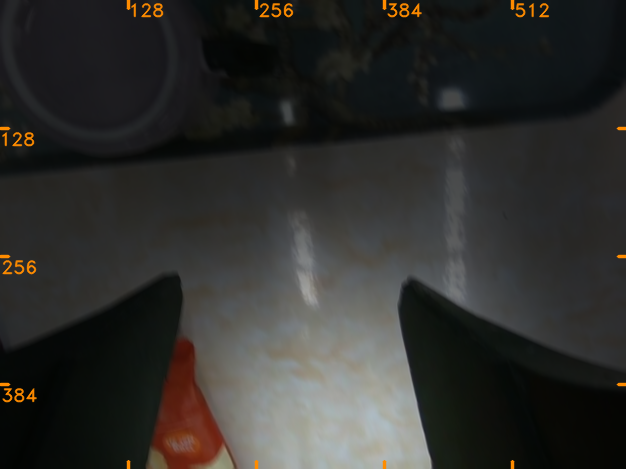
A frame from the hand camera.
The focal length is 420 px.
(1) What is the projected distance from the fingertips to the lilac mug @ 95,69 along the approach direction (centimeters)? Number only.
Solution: 8.1
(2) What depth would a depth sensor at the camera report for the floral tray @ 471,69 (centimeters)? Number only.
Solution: 26.3
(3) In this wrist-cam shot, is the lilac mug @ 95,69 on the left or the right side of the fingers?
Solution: left
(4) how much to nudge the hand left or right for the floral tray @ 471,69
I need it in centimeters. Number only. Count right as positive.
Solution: 11.6
